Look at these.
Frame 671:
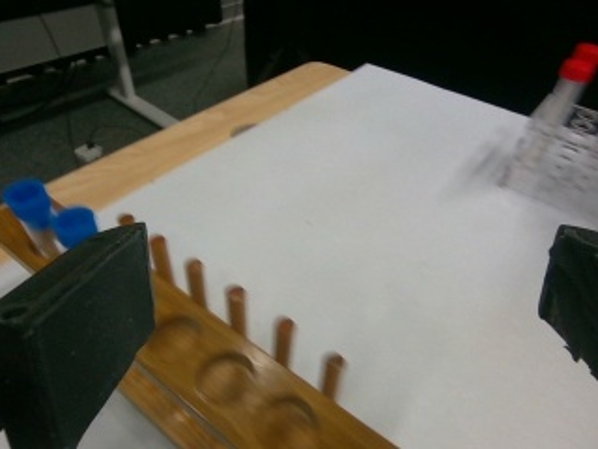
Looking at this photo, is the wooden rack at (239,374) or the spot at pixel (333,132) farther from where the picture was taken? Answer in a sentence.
Of the wooden rack at (239,374) and the spot at pixel (333,132), the one with the larger depth is the spot at pixel (333,132).
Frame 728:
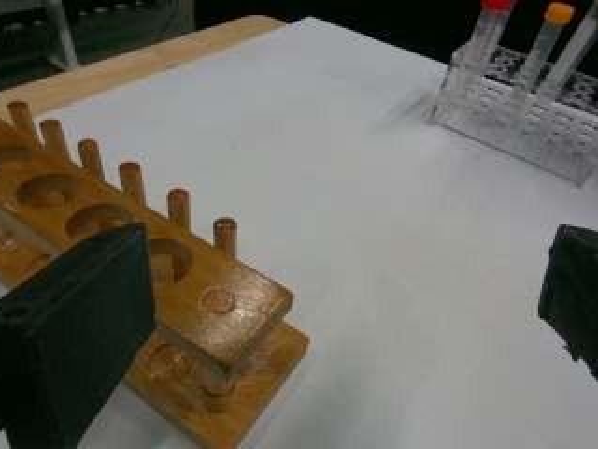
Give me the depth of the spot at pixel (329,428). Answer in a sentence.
The photo places the spot at pixel (329,428) at a depth of 19.0 cm.
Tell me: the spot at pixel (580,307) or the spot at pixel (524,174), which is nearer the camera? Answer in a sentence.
Of the spot at pixel (524,174) and the spot at pixel (580,307), the one nearer the lens is the spot at pixel (580,307).
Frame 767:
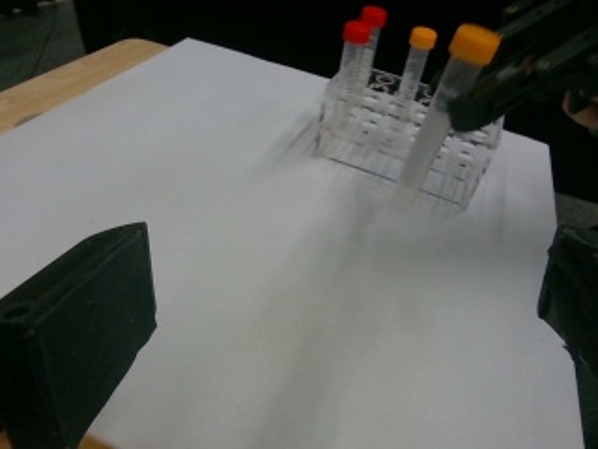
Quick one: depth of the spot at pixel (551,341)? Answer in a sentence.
From where the picture was taken, the spot at pixel (551,341) is about 27.6 cm away.
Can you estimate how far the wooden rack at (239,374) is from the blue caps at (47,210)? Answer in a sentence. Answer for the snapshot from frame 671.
In the real scene, the blue caps at (47,210) and the wooden rack at (239,374) are separated by 11.2 cm, point to point.
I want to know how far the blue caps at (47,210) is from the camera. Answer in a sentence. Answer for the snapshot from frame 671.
The distance from the camera to the blue caps at (47,210) is 18.2 cm.
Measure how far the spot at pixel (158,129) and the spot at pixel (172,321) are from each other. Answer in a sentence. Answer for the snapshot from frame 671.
The distance of the spot at pixel (158,129) from the spot at pixel (172,321) is about 156.2 cm.
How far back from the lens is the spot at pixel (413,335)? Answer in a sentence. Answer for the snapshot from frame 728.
From the lens, the spot at pixel (413,335) is about 23.2 cm away.
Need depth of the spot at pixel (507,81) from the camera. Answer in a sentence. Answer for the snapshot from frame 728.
The camera sees the spot at pixel (507,81) at a depth of 36.9 cm.
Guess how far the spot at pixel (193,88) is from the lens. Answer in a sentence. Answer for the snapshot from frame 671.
By my estimate, the spot at pixel (193,88) is 189.1 cm from the camera.
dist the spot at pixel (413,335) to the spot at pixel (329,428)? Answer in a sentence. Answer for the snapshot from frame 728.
The estimated distance from the spot at pixel (329,428) to the spot at pixel (413,335) is 7.4 cm.
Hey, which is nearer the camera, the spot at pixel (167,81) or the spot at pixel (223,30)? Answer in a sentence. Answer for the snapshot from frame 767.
Measured from the camera, the closer of the spot at pixel (167,81) and the spot at pixel (223,30) is the spot at pixel (167,81).
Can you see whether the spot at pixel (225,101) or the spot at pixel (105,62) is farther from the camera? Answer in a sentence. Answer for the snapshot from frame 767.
From the camera's viewpoint, the farther of the spot at pixel (225,101) and the spot at pixel (105,62) is the spot at pixel (105,62).
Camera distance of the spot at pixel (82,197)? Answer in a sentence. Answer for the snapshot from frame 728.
The camera's distance to the spot at pixel (82,197) comes out to 16.0 cm.
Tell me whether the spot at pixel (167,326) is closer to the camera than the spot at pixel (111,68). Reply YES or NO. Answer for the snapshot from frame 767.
YES
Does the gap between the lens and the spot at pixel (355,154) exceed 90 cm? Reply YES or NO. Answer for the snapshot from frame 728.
NO
